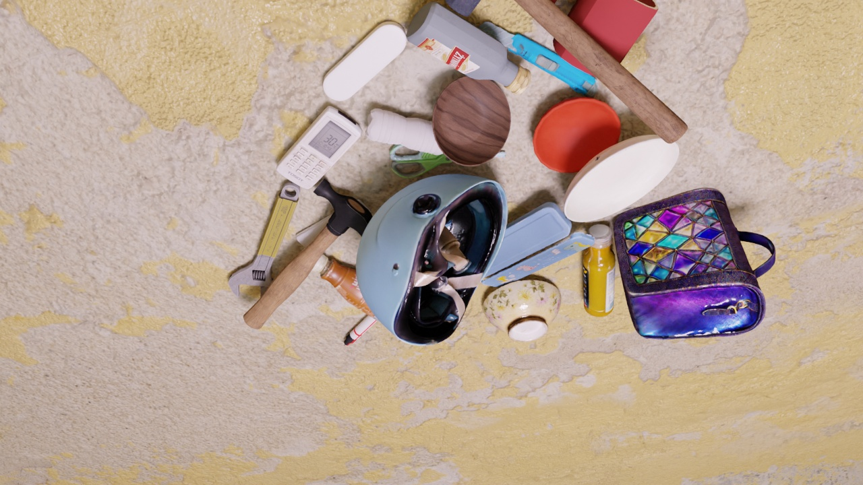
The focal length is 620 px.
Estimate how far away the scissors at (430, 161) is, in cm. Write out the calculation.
Edge pixels: (388, 150), (505, 156)
Real span across the line of sight ≈ 17.2 cm
Span in the image = √((505 − 388)² + (156 − 150)²) = 117 px
Depth = focal length × real span ÷ span in the image = 620 × 17.2 ÷ 117 = 91.1 cm
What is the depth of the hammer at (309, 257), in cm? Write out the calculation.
Edge pixels: (331, 184), (251, 327)
Real span across the line of sight ≈ 26.5 cm
Span in the image = √((331 − 251)² + (327 − 184)²) = 164 px
Depth = focal length × real span ÷ span in the image = 620 × 26.5 ÷ 164 = 100.2 cm
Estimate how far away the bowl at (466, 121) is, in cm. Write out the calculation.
Edge pixels: (468, 76), (468, 166)
Real span across the line of sight ≈ 12.1 cm
Span in the image = 166 − 76 = 90 px
Depth = focal length × real span ÷ span in the image = 620 × 12.1 ÷ 90 = 83.4 cm
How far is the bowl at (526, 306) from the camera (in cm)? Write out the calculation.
Edge pixels: (482, 305), (560, 305)
Real span across the line of sight ≈ 13.9 cm
Span in the image = 560 − 482 = 78 px
Depth = focal length × real span ÷ span in the image = 620 × 13.9 ÷ 78 = 110.5 cm
